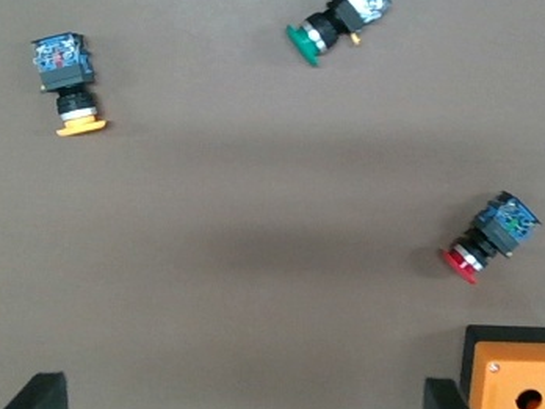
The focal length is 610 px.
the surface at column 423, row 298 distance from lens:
544 mm
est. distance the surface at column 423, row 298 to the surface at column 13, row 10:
427 mm
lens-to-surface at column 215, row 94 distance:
502 mm
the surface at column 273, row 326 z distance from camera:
557 mm
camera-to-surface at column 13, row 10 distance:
490 mm
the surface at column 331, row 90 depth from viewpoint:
497 mm
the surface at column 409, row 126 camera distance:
502 mm
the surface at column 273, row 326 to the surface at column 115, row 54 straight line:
275 mm
